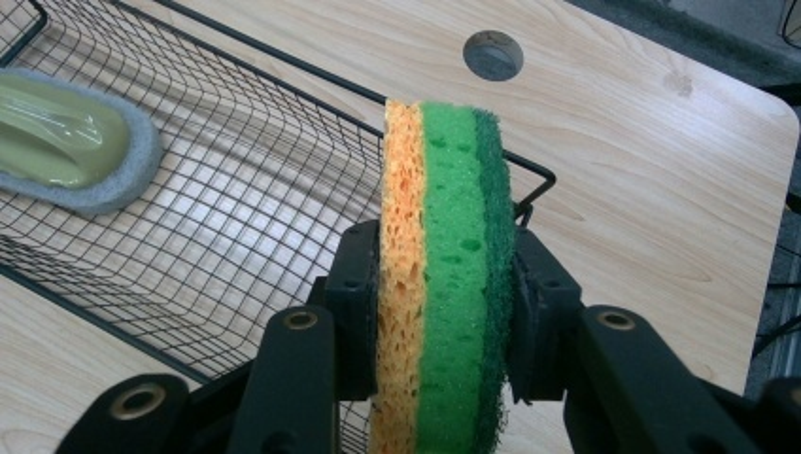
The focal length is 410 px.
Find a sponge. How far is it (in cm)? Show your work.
Location: (116, 174)
Opposite edges: (54, 202), (88, 90)
Apparent span = √((88 - 54)² + (202 - 90)²) = 117 px
True span ≈ 7.7 cm
Depth = focal length × true span / apparent span = 410 × 7.7 / 117 = 27.0 cm
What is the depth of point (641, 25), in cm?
109.5
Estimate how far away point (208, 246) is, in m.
0.27
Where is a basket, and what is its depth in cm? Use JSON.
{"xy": [176, 269], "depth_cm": 26.2}
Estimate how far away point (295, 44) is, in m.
0.32
